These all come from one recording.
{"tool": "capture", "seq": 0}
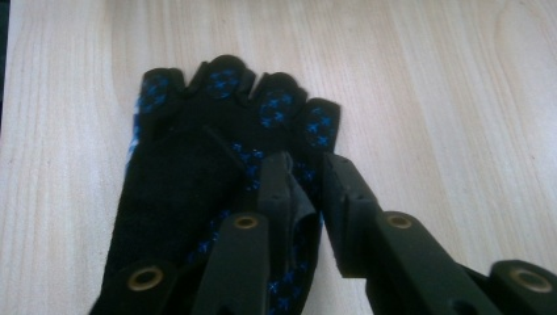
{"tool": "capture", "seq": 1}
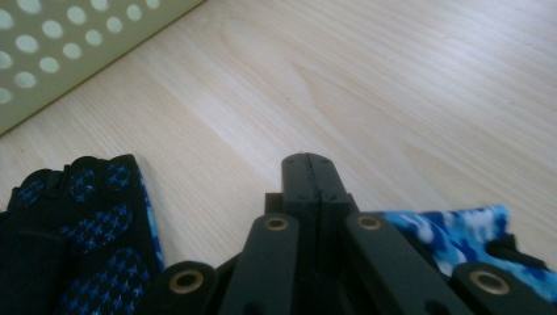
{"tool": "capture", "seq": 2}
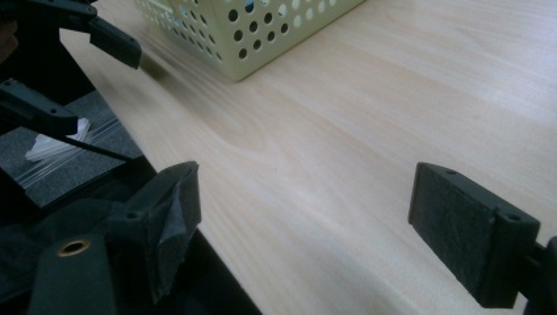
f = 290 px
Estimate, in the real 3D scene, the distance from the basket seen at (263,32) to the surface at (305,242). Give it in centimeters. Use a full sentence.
Going straight from the basket seen at (263,32) to the surface at (305,242) covers 16.5 centimeters.

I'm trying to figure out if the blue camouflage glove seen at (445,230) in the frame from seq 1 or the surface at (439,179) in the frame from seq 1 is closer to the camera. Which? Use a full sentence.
Weighing the blue camouflage glove seen at (445,230) in the frame from seq 1 against the surface at (439,179) in the frame from seq 1 for camera distance, the nearer is the blue camouflage glove seen at (445,230) in the frame from seq 1.

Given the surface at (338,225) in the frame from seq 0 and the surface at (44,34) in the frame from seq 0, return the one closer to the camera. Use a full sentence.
For the surface at (338,225) in the frame from seq 0 versus the surface at (44,34) in the frame from seq 0, closer to the camera is the surface at (338,225) in the frame from seq 0.

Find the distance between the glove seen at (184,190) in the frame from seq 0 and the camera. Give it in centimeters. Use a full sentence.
The z-distance from the camera to the glove seen at (184,190) in the frame from seq 0 is 10.7 centimeters.

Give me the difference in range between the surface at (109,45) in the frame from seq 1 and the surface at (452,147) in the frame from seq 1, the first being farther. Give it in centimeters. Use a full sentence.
Relative to the surface at (452,147) in the frame from seq 1, the surface at (109,45) in the frame from seq 1 is further back by 3.1 centimeters.

